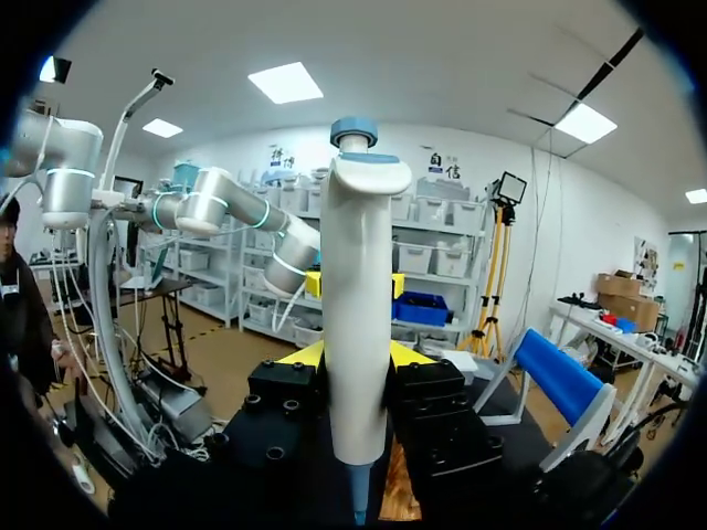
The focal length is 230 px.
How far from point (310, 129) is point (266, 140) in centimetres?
67.8

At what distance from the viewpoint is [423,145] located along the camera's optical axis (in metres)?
2.356

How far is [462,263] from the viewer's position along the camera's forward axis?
1.777m

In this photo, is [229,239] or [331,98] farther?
[229,239]

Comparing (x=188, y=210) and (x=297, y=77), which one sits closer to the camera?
(x=188, y=210)

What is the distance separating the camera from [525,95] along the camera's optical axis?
49.75 inches

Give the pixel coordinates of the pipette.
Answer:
(356, 299)

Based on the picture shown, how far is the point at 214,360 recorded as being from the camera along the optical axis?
1633mm

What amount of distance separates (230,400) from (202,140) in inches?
155.12

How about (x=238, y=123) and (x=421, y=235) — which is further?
(x=238, y=123)

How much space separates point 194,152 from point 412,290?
13.861 ft

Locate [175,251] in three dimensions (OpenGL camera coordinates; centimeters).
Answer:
(-265.6, 10.4, -261.5)

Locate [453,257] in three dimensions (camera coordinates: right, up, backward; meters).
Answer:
(0.772, 0.005, -1.785)

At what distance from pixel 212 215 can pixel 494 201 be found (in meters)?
1.807

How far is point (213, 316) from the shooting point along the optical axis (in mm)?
2552

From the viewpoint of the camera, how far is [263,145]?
2.786 metres

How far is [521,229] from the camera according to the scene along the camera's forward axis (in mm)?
2150

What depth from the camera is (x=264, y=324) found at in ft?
7.658
